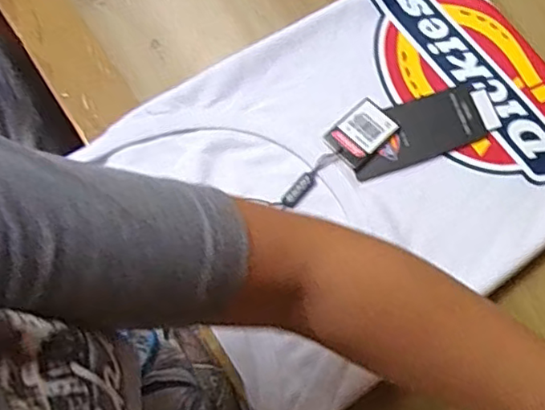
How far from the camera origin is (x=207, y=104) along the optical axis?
471mm

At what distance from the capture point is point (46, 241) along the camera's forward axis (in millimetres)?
229

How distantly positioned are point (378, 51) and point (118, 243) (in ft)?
0.984

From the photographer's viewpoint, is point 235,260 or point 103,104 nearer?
point 235,260

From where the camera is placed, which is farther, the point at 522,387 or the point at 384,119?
the point at 384,119

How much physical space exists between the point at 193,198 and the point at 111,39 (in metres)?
0.302

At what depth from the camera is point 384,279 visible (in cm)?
29.4

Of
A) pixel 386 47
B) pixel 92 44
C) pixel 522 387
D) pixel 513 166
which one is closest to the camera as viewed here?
pixel 522 387

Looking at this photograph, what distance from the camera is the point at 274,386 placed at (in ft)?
1.360

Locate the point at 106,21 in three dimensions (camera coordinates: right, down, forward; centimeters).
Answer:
(-13.3, -15.5, 52.7)

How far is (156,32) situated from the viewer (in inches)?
20.41

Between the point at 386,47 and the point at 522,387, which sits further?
the point at 386,47

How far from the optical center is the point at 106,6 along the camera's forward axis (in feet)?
1.732

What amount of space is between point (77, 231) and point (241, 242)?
0.067 metres

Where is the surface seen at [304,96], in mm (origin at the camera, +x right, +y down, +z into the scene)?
(26, -86, 466)

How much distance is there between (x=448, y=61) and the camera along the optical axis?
455 millimetres

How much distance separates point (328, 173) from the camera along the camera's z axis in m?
0.442

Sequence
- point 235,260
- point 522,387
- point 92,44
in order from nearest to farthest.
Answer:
point 235,260
point 522,387
point 92,44

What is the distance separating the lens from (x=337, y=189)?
44.1cm

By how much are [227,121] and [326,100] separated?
7.7 cm

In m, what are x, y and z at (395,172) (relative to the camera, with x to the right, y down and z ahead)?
(0.093, -0.025, 0.439)

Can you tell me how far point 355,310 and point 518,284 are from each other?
190 mm

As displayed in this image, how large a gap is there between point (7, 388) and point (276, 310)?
0.377 ft
